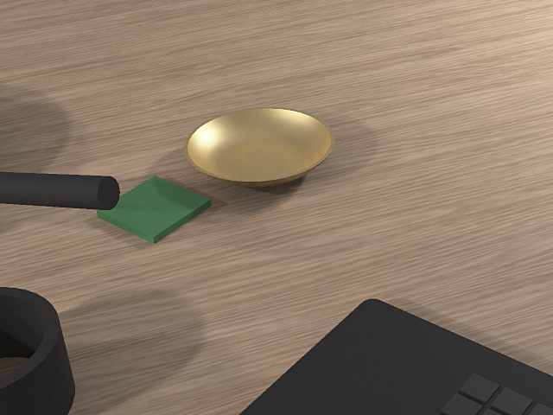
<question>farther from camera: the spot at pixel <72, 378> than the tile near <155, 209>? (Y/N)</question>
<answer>N.</answer>
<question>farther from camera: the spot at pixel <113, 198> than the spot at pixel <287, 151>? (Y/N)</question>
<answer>N.</answer>
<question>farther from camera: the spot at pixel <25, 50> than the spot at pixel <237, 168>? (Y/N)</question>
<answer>Y.</answer>
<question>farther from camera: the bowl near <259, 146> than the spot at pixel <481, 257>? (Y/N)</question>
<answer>Y.</answer>
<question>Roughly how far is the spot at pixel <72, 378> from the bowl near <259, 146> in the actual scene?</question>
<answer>~11.2 in.</answer>
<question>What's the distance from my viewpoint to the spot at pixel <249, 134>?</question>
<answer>~29.5 in.</answer>
